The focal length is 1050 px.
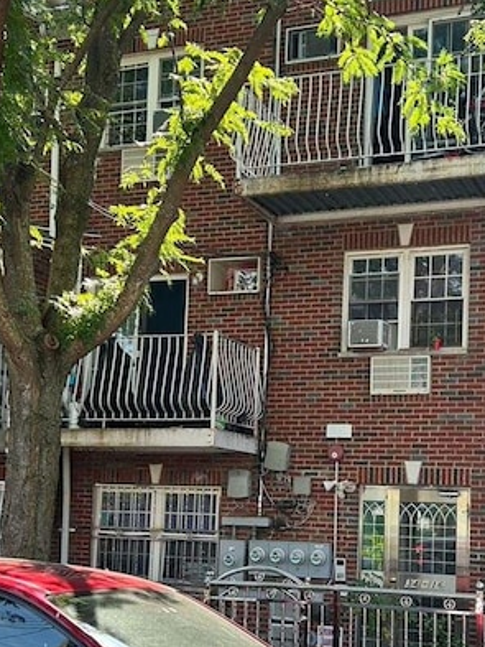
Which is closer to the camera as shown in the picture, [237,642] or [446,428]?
[237,642]

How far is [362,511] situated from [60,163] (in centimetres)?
537

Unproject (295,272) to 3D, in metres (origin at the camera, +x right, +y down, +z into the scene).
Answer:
(0.64, -0.60, 12.81)

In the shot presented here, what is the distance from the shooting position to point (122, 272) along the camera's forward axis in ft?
29.0

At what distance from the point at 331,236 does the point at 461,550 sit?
13.1 ft

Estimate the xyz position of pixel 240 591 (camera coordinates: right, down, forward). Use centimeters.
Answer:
(-2, 255, 983)

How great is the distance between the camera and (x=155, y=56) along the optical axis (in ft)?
46.9

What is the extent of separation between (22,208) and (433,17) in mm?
6515

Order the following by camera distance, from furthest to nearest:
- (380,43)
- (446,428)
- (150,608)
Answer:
(446,428) → (380,43) → (150,608)

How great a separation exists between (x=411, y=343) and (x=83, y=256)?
15.6 ft

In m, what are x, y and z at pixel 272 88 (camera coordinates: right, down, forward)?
(0.25, -1.97, 9.12)

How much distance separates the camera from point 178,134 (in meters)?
8.72

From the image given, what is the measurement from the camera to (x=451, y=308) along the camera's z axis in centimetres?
1207

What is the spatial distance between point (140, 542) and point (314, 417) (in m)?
2.75

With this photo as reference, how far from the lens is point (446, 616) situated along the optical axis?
28.5 feet

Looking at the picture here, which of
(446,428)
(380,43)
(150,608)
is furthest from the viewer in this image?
(446,428)

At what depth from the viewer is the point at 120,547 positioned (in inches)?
516

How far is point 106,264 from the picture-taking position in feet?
30.6

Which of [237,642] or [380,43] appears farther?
[380,43]

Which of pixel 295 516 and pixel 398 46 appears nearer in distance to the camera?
pixel 398 46

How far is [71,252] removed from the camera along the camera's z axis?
8.33 m

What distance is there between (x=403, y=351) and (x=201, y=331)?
2558 millimetres

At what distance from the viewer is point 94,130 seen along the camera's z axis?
27.8 ft
